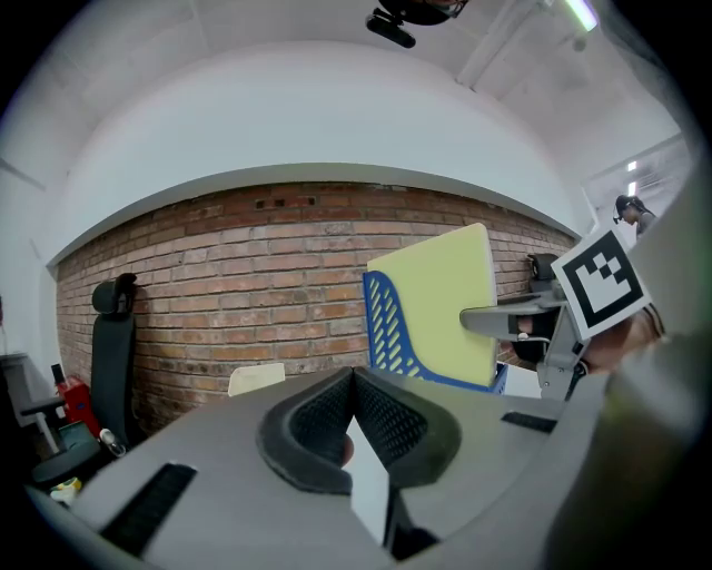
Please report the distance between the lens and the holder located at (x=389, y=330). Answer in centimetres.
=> 30.6 cm
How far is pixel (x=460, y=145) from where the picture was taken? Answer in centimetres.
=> 58.1 cm
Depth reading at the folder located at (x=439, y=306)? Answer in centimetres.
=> 22.4 cm
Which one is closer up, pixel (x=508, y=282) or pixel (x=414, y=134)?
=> pixel (x=414, y=134)
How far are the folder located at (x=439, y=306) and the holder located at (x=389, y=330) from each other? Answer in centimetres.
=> 11.2 cm
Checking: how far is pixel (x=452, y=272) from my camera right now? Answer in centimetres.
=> 20.8 cm
